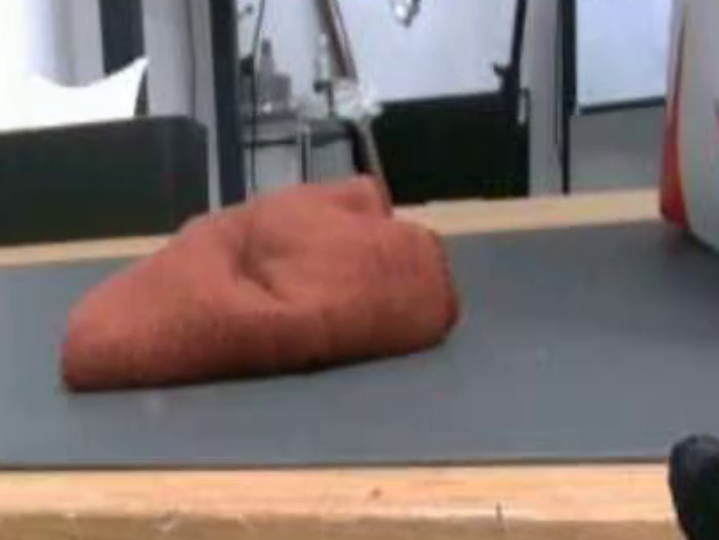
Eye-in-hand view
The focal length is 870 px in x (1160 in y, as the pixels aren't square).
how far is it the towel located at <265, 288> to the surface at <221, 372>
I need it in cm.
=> around 2.8 cm
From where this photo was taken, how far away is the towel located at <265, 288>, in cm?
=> around 30.8 cm
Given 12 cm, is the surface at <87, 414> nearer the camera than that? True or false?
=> false
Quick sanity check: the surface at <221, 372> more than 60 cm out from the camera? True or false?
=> false
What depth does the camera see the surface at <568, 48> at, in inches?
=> around 105.0 in
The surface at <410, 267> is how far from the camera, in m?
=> around 0.315 m
